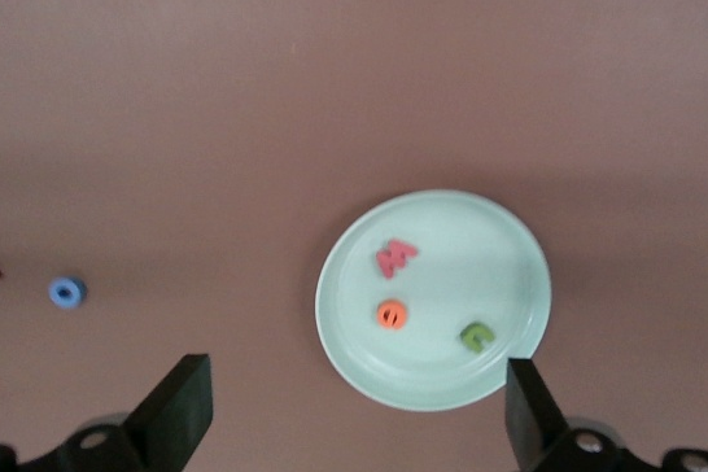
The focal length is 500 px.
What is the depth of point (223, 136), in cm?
40.7
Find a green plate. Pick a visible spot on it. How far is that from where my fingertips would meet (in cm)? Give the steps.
Where the fingertips would meet: pixel (363, 368), depth ≈ 16.4 cm
Green plate: pixel (477, 271), depth ≈ 43.8 cm
Ahead = object depth - fingertip depth = 43.8 - 16.4 = 27.4 cm
Right of the fingertips ≈ 8.2 cm
Down from the fingertips ≈ 1.5 cm
Distance = sqrt(ahead^2 + right^2 + down^2) = sqrt(27.4^2 + 8.2^2 + 1.5^2) = 28.6 cm
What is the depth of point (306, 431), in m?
0.468
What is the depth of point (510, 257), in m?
0.434
